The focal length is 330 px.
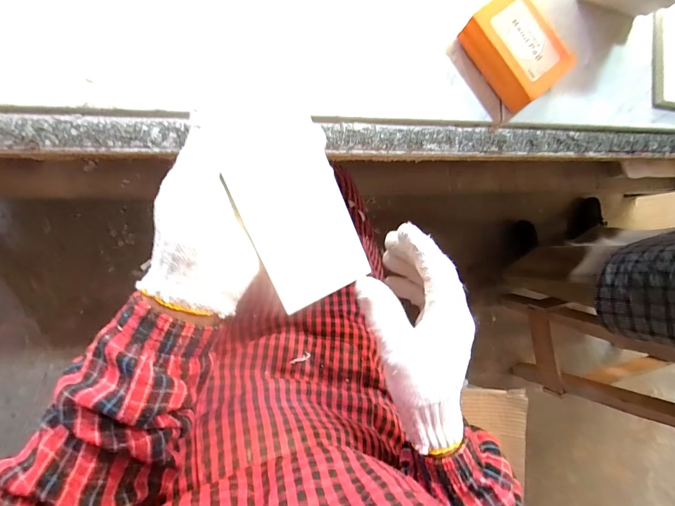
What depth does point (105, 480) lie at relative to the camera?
0.204 m

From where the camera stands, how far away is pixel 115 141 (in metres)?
0.273

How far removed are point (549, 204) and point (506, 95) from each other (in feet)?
3.943

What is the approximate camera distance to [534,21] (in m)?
0.299

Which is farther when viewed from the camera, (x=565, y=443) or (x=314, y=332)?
(x=565, y=443)

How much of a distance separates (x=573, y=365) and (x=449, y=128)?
53.06 inches

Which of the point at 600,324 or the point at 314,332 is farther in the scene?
the point at 600,324

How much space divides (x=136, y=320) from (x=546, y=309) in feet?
3.755

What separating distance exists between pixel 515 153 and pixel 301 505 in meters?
0.358

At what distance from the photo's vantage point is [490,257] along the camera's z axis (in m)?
1.222

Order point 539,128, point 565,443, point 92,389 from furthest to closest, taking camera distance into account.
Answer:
point 565,443
point 539,128
point 92,389

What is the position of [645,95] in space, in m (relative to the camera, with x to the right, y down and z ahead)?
(0.344, -0.176, 0.367)

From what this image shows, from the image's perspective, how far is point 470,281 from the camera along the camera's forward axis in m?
1.278

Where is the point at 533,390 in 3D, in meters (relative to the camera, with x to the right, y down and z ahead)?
(0.685, 0.482, 1.172)

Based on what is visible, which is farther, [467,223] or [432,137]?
[467,223]

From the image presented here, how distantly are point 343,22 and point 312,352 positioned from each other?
335 millimetres

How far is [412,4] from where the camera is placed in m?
0.311

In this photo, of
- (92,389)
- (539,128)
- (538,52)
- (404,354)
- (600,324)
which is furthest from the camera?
(600,324)

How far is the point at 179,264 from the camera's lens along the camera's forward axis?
199mm

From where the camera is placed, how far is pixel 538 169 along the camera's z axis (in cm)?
113.8

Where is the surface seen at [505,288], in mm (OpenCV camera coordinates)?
(593, 125, 1181)

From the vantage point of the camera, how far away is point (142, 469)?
0.762 feet

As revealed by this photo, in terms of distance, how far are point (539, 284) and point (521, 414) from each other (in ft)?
2.036
